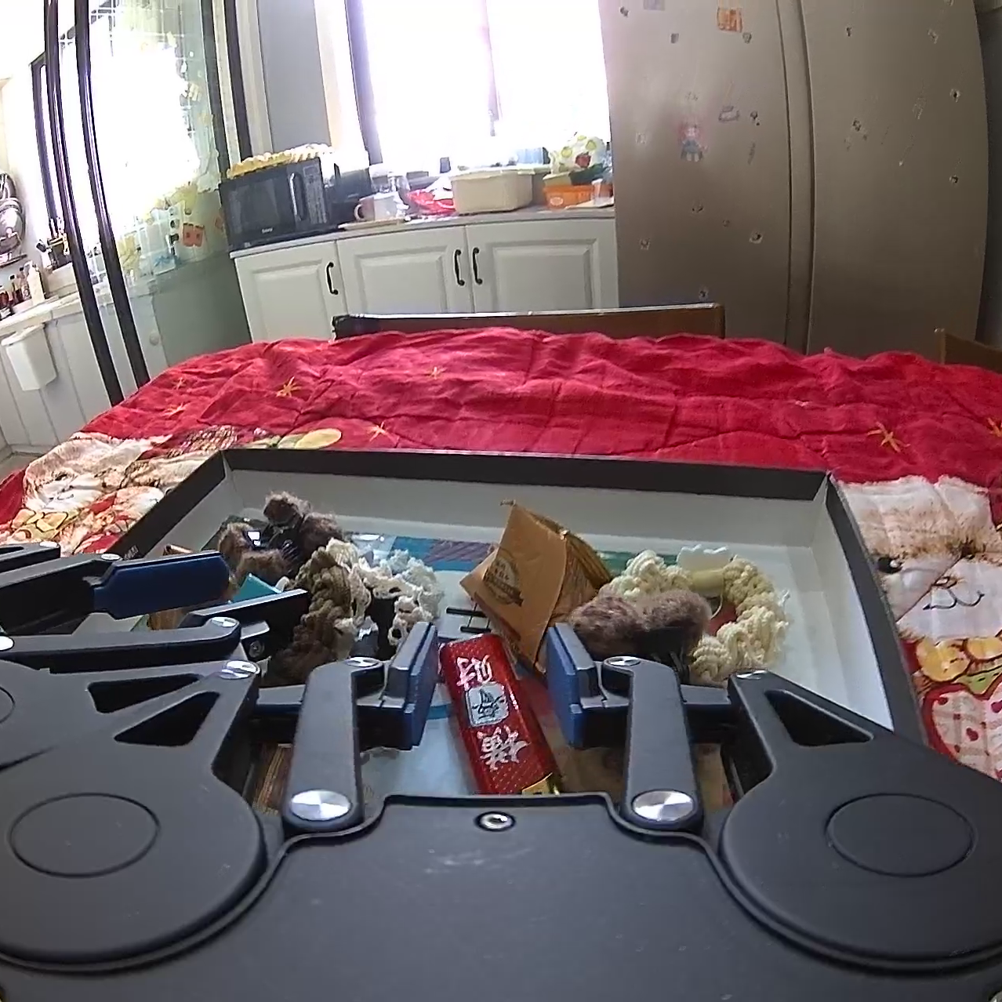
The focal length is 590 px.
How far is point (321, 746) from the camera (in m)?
0.067
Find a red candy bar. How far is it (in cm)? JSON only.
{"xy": [499, 731], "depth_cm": 16.7}
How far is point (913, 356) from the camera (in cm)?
41.5
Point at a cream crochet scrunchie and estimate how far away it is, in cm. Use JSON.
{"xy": [743, 645], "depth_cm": 17.5}
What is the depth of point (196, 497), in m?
0.288
